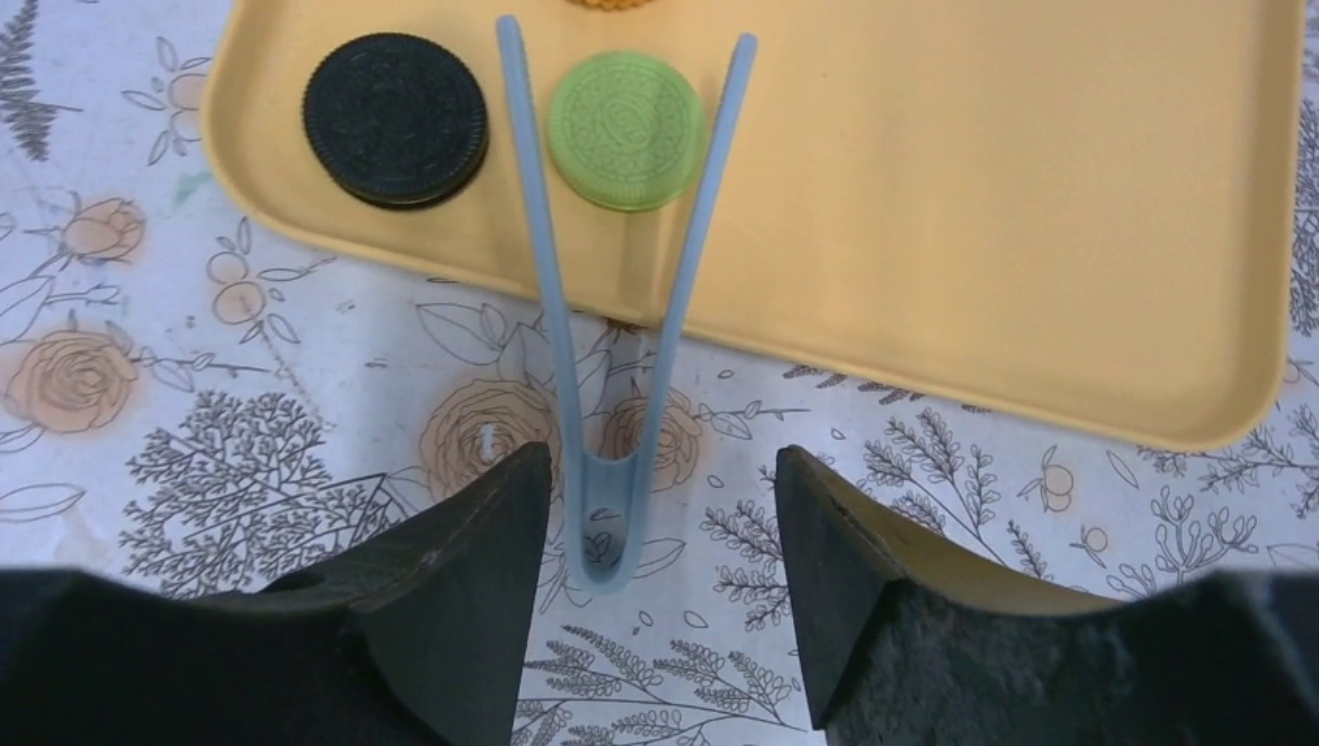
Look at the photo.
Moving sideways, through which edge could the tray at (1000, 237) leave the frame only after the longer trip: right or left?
left

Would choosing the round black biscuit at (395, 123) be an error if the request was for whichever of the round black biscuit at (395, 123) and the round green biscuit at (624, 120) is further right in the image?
yes

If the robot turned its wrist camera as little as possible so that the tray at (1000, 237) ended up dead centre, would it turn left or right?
right

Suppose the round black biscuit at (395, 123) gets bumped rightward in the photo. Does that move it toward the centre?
yes

